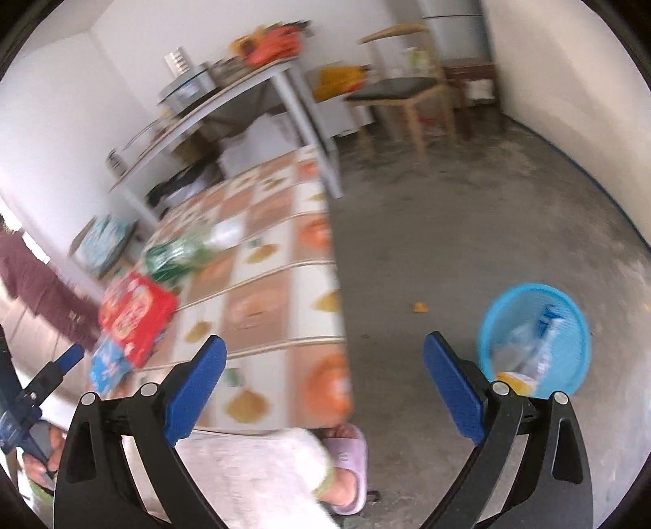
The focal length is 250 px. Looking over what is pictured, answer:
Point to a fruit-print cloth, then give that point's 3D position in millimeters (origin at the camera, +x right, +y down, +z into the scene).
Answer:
(280, 284), at (-48, 18, 280)

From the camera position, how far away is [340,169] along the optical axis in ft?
4.67

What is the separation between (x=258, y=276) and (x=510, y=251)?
2.608 feet

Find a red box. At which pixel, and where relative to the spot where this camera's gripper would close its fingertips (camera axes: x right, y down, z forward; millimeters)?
[136, 313], offset (-319, 39, 205)

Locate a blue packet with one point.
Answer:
(107, 363)

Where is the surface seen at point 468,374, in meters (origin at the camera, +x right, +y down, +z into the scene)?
(0.052, 0.038, 0.072)

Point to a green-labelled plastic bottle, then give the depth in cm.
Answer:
(179, 252), 34.1 cm

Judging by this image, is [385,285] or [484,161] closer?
[385,285]

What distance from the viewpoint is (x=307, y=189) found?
1.325ft

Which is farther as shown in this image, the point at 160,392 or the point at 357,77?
the point at 357,77

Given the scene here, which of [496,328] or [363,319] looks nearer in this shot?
[496,328]

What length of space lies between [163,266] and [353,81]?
6.356ft

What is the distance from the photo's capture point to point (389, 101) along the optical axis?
0.86 metres

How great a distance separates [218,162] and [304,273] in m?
1.48

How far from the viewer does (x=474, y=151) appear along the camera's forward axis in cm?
104.2

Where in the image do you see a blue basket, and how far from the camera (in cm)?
(532,337), 41.4 cm

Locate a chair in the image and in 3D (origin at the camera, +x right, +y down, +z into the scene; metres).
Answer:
(403, 93), at (0.346, -0.753, 0.841)

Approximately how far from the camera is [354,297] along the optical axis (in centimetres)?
83.3

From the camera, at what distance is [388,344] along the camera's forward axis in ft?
2.23

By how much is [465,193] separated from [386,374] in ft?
2.61

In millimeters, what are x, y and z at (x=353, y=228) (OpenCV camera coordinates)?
(129, -174, 1050)

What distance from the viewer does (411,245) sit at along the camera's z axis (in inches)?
33.84

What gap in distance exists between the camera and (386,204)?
41.61 inches
